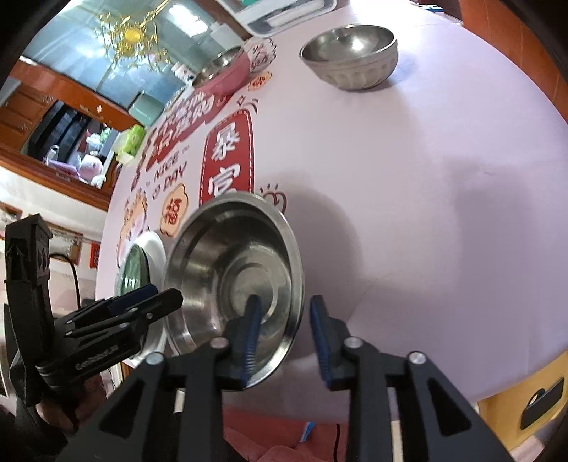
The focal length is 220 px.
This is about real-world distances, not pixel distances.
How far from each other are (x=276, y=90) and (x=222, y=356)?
0.335m

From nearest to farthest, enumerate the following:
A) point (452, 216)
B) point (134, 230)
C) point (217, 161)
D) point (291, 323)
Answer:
point (291, 323), point (452, 216), point (217, 161), point (134, 230)

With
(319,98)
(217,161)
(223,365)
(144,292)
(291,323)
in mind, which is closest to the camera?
(223,365)

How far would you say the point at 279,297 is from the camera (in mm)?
155

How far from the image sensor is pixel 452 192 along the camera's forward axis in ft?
0.411

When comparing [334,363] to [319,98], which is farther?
[319,98]

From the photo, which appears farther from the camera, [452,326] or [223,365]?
[452,326]

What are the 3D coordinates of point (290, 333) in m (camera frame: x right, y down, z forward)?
(0.003, 0.046, 0.104)

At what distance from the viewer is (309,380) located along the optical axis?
0.147 m

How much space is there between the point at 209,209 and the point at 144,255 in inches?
6.04

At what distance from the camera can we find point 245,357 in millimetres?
76

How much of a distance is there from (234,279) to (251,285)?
0.062ft

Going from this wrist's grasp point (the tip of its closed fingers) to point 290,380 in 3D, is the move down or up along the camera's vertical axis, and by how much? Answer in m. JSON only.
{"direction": "down", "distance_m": 0.076}

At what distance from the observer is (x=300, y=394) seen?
0.483 feet

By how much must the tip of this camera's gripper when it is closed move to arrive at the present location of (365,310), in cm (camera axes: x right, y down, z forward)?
(5.6, 1.0, 1.3)

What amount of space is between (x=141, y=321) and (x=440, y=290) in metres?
0.210

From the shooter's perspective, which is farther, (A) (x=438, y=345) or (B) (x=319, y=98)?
(B) (x=319, y=98)

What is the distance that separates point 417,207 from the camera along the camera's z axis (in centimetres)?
13.9

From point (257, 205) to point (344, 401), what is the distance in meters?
0.160

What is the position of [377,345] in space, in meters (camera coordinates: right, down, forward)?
(0.065, 0.071, 0.131)

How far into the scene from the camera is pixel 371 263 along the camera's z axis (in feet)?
0.487

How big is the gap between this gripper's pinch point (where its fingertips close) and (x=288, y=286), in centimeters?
2.5

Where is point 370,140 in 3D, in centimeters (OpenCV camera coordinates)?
(7.8, -9.5, 17.1)

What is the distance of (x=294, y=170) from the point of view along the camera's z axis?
20.6cm

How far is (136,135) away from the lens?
59.8cm

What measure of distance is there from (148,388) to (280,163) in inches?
8.62

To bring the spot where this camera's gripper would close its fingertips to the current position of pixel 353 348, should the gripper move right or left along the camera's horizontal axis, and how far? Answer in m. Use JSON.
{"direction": "right", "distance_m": 0.026}
